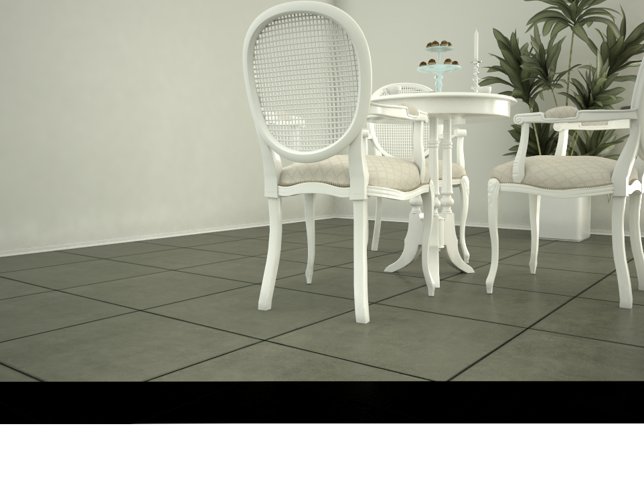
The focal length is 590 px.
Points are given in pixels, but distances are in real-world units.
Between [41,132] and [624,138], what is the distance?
13.0 feet

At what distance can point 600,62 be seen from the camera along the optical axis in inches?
152

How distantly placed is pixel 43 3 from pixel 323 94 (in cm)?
287

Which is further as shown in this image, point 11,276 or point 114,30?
point 114,30

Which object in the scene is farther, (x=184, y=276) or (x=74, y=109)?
(x=74, y=109)

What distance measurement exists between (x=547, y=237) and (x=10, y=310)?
137 inches

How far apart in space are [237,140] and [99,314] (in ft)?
9.91

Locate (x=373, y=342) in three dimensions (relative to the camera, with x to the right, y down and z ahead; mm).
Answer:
(155, 299, 1798)

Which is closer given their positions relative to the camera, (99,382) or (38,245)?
(99,382)

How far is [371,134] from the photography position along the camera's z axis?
11.9ft

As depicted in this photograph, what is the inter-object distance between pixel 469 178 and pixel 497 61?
1.02 m

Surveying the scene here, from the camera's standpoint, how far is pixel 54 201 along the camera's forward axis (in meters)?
3.71

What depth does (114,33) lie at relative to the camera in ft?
12.9

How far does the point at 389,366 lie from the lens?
5.19 ft

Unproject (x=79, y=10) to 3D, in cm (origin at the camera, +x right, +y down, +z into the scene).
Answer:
(-157, -149, 370)

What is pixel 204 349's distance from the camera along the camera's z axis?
5.66 feet

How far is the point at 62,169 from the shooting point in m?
3.73

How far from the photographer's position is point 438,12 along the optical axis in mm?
5194

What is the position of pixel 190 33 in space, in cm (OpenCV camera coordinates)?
(-102, -160, 444)

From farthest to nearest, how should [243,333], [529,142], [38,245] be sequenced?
[529,142] → [38,245] → [243,333]

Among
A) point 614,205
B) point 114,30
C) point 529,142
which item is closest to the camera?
point 614,205

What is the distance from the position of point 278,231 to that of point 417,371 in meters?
0.83

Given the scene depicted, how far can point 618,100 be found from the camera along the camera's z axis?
3.93 m
